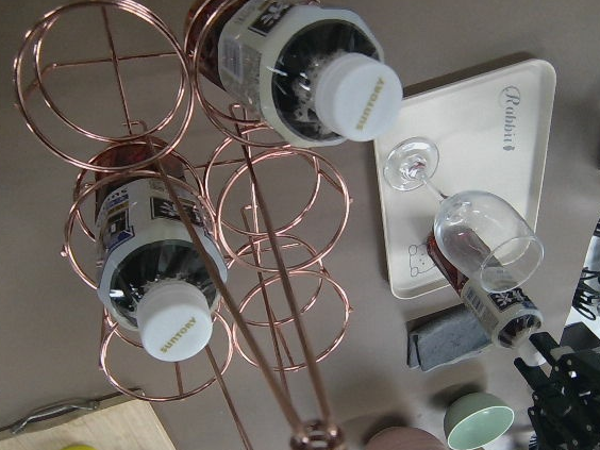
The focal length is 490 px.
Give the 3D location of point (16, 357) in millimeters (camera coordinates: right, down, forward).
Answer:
(-347, 163, 594)

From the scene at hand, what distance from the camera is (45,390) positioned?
63.7 cm

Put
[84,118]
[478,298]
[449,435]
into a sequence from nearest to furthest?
1. [84,118]
2. [478,298]
3. [449,435]

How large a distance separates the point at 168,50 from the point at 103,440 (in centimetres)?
55.7

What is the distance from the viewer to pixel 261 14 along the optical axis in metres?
0.259

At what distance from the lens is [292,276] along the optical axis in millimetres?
645

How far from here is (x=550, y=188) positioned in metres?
0.683

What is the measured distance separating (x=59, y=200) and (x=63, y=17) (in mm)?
178

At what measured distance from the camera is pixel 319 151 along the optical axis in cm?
55.3

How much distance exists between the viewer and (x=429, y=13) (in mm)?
497

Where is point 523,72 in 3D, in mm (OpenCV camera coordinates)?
(251, -171, 564)

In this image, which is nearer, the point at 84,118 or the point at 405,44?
the point at 84,118

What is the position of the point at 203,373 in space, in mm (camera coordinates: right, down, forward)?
(-138, 214, 702)

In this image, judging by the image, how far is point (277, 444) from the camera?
2.808 ft

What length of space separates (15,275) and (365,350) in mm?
500

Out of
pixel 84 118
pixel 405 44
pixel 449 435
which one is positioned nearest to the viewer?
pixel 84 118

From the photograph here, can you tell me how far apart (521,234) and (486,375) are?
1.841 ft

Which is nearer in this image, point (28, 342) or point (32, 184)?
point (32, 184)

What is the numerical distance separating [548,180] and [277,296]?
0.396 m

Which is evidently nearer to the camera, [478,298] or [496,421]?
[478,298]

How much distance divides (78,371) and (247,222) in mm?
304

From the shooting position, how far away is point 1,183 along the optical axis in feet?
1.547

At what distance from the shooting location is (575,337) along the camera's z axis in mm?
1073
